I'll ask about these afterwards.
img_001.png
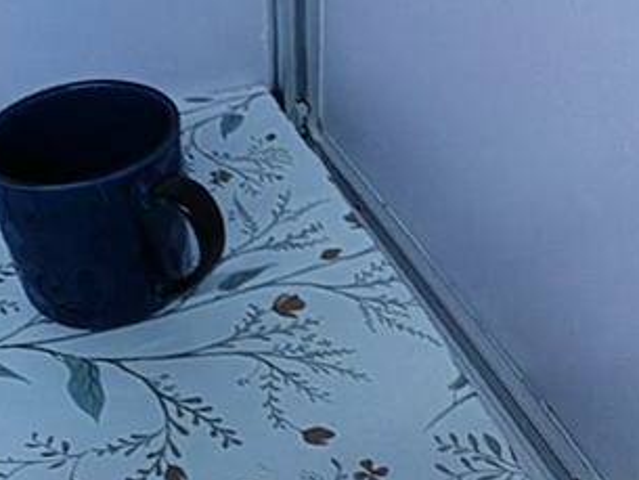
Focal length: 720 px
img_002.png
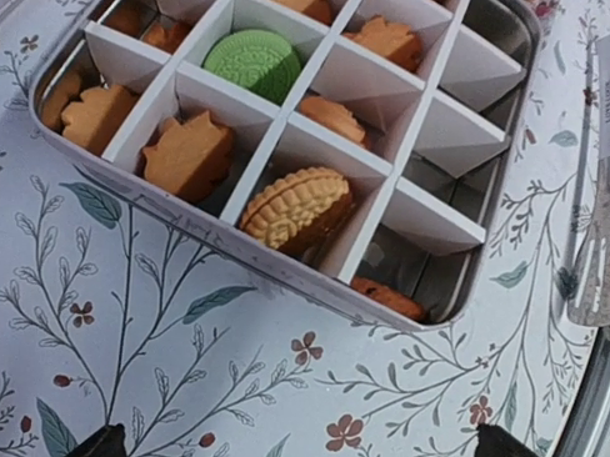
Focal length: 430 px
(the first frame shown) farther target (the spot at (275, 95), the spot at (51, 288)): the spot at (275, 95)
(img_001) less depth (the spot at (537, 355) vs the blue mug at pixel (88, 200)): the blue mug at pixel (88, 200)
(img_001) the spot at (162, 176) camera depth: 28 cm
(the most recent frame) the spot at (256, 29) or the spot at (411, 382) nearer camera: the spot at (256, 29)
